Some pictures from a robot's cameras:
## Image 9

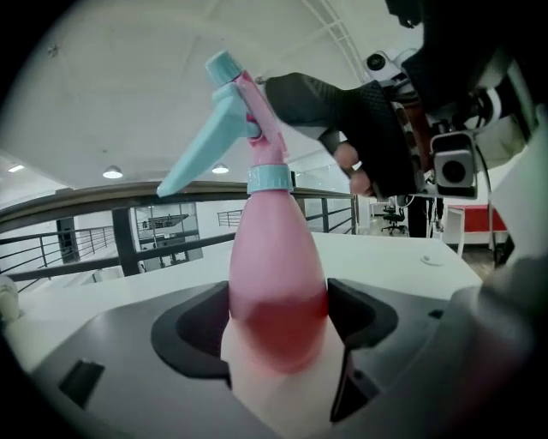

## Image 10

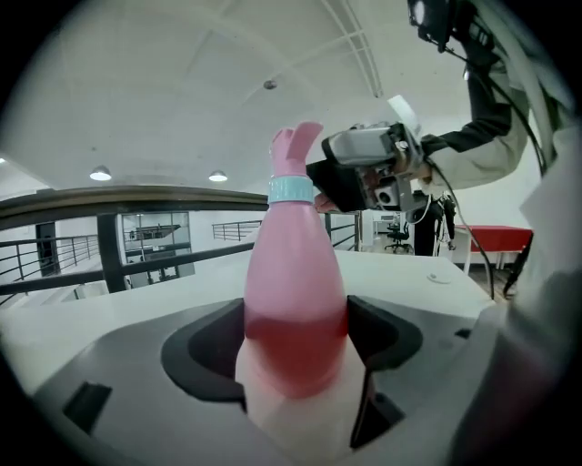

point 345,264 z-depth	43.5 cm
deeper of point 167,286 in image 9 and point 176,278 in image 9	Point 176,278 in image 9
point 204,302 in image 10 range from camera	22.9 cm
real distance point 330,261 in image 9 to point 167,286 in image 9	37.9 cm
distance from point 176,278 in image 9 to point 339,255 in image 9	41.8 cm
